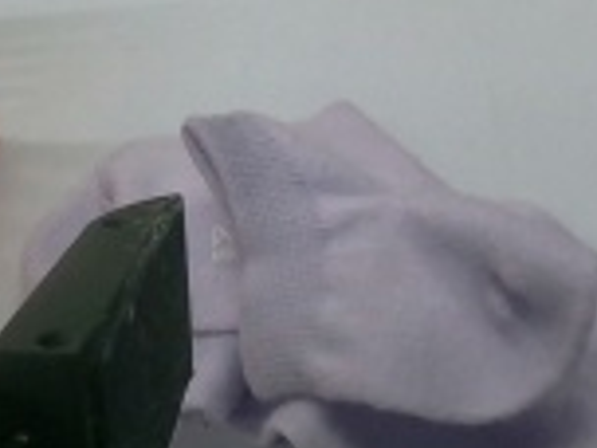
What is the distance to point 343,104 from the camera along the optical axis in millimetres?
239

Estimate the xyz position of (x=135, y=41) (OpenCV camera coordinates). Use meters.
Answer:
(-0.055, -0.063, 0.296)

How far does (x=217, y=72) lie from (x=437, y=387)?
0.155 metres

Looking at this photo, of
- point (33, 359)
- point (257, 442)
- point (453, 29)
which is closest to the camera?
point (33, 359)

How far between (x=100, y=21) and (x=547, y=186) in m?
0.174

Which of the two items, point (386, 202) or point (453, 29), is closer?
point (386, 202)

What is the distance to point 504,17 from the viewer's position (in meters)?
0.268

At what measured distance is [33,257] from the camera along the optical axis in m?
0.224

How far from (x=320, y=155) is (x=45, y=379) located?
12.1cm

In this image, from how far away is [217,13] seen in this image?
0.298m

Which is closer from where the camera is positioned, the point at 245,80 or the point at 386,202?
the point at 386,202

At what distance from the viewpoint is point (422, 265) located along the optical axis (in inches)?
6.41

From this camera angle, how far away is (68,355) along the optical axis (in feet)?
0.230

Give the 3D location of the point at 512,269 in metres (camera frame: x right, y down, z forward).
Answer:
(0.040, 0.008, 0.155)

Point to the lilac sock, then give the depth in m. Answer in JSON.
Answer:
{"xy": [406, 336], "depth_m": 0.155}

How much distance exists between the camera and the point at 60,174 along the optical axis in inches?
10.01

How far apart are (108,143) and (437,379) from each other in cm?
14.6

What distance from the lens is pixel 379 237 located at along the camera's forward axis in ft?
0.554
